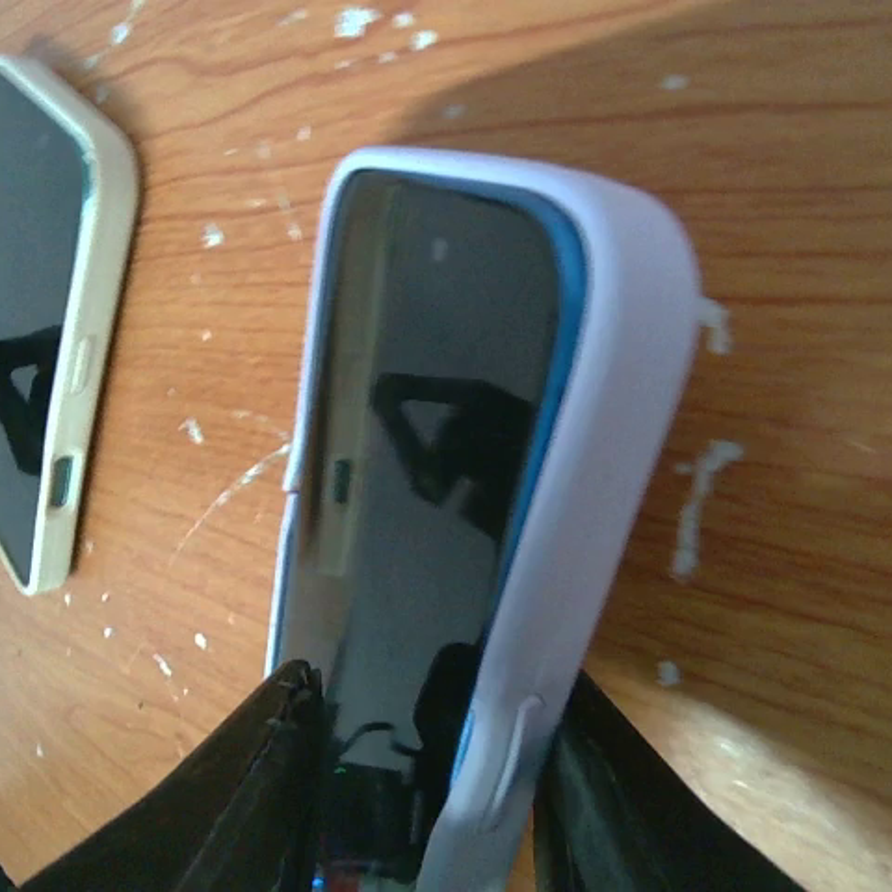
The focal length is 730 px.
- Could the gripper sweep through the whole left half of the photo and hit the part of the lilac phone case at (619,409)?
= no
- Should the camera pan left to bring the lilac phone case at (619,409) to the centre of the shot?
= no
